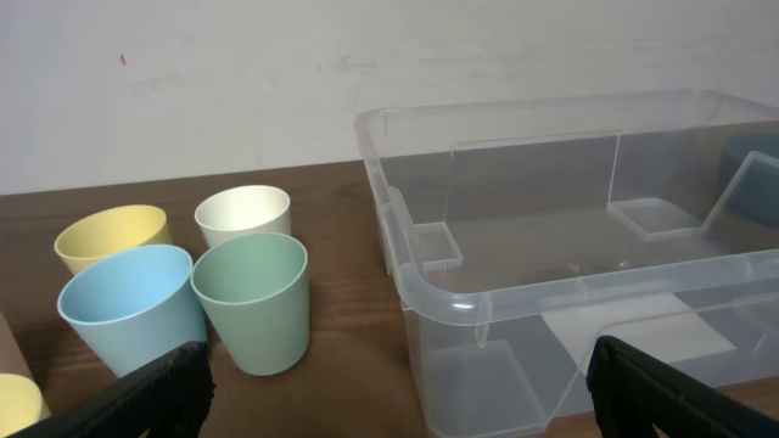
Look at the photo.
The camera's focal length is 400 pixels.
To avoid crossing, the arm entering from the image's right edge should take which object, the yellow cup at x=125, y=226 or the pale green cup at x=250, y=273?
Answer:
The pale green cup
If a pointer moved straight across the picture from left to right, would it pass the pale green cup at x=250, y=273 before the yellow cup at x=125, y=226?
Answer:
No
